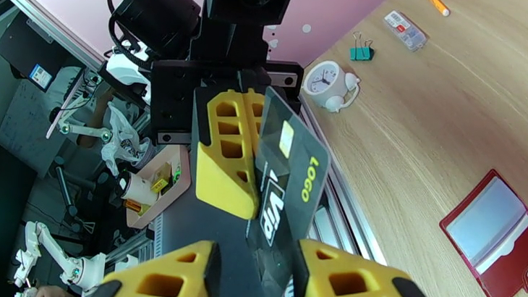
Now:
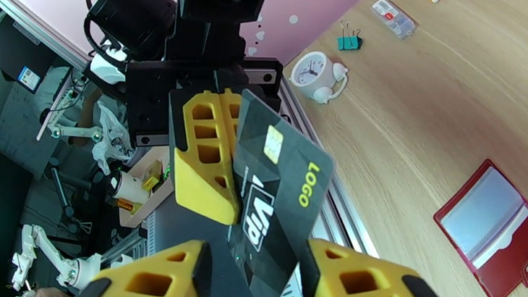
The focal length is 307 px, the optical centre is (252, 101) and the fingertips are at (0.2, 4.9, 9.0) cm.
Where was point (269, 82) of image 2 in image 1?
[290, 85]
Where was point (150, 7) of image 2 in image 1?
[174, 9]
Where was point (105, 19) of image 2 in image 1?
[130, 19]
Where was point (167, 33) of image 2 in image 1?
[191, 34]
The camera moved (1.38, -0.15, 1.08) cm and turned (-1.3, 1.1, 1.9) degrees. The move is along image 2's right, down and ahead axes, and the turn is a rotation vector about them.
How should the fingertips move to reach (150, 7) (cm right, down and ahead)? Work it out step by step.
In image 1: (174, 9)
Lens distortion: too large to triangulate
Estimated depth ≈ 21.4 cm
Right of the camera ≈ -7.8 cm
Down from the camera ≈ -7.1 cm
From the fingertips = (right, down, depth) - fingertips = (-7.8, -7.1, 21.4) - (0.2, 4.9, 9.0) = (-8.0, -12.0, 12.4) cm
Between the fingers? no
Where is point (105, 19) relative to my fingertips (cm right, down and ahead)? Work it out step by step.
In image 1: (130, 19)
Lens distortion: too large to triangulate
Estimated depth ≈ 20.3 cm
Right of the camera ≈ -11.0 cm
Down from the camera ≈ -6.2 cm
From the fingertips = (right, down, depth) - fingertips = (-11.0, -6.2, 20.3) - (0.2, 4.9, 9.0) = (-11.2, -11.1, 11.3) cm
Between the fingers? no
